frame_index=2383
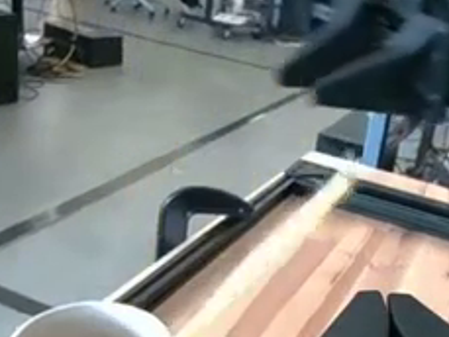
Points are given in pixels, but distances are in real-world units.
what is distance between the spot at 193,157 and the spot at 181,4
approx 8.9 feet
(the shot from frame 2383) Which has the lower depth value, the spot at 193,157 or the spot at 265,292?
It's the spot at 265,292.
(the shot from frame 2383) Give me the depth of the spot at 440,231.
I'd estimate 2.6 feet.
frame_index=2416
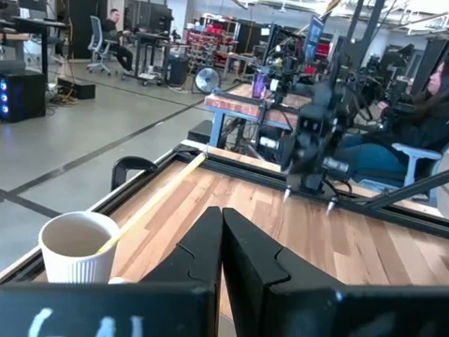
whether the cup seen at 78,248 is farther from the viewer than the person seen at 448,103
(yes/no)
No.
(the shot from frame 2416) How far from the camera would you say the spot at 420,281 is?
It's about 1.9 feet away.
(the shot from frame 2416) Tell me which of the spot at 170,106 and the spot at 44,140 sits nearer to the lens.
Closer: the spot at 44,140
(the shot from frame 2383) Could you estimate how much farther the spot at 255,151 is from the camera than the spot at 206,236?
The spot at 255,151 is 9.1 feet farther back.
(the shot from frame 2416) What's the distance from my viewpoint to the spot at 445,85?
It's about 6.0 feet away.
